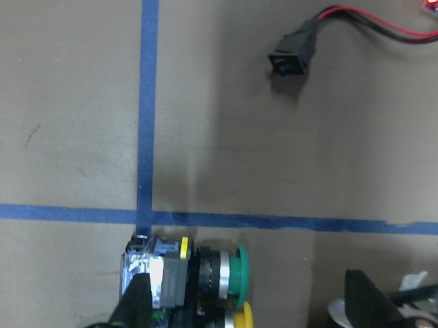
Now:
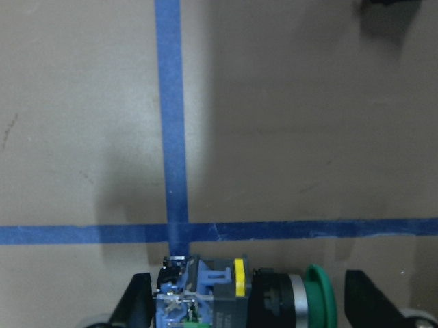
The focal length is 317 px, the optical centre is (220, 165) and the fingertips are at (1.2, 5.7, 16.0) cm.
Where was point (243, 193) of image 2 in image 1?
[192, 191]
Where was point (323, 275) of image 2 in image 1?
[242, 251]
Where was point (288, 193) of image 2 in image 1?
[223, 193]
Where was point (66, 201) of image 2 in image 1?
[64, 189]
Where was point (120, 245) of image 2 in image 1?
[100, 224]
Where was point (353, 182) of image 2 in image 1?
[268, 188]
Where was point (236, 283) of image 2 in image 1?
[180, 251]
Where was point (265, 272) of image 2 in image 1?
[204, 248]
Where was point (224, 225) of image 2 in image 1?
[177, 213]
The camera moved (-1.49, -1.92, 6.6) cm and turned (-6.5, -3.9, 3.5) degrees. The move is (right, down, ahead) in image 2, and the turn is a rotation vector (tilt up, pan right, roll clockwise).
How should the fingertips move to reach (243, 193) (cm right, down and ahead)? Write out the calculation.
Match in image 1: (192, 191)
Lens distortion: small
Corrected for the turn = (192, 191) rotated by (6.5, 3.9, -3.5) degrees = (214, 156)
Parallax in y = 156 - 193 = -37 px
Pixels from centre = 156 - 165 = -9 px
Depth = (focal length × move down - pixels from centre × move ahead) / parallax = (317 × (-1.92) - (-9) × 6.6) / (-37) = (-608.64 - (-59.4)) / (-37) = -549.24 / (-37) = 14.8 cm
Right of the camera = (x - centre x) × depth / focal length = (243 - 220) × 14.8 / 317 = 1.1 cm
Down from the camera = (y - centre y) × depth / focal length = (193 - 165) × 14.8 / 317 = 1.3 cm
Offset = (right, down, depth) - fingertips = (1.1, 1.3, 14.8) - (1.2, 5.7, 16.0) = (-0.1, -4.4, -1.2) cm
Between the fingers? no
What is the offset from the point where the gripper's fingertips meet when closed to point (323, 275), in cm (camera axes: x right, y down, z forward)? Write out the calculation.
Match in image 1: (242, 251)
Lens distortion: small
Corrected for the turn = (242, 251) rotated by (6.5, 3.9, -3.5) degrees = (267, 212)
Parallax in y = 212 - 275 = -63 px
Pixels from centre = 212 - 165 = 47 px
Depth = (focal length × move down - pixels from centre × move ahead) / parallax = (317 × (-1.92) - 47 × 6.6) / (-63) = (-608.64 - 310.2) / (-63) = -918.84 / (-63) = 14.6 cm
Right of the camera = (x - centre x) × depth / focal length = (323 - 220) × 14.6 / 317 = 4.7 cm
Down from the camera = (y - centre y) × depth / focal length = (275 - 165) × 14.6 / 317 = 5.1 cm
Offset = (right, down, depth) - fingertips = (4.7, 5.1, 14.6) - (1.2, 5.7, 16.0) = (3.5, -0.6, -1.4) cm
Between the fingers? maybe
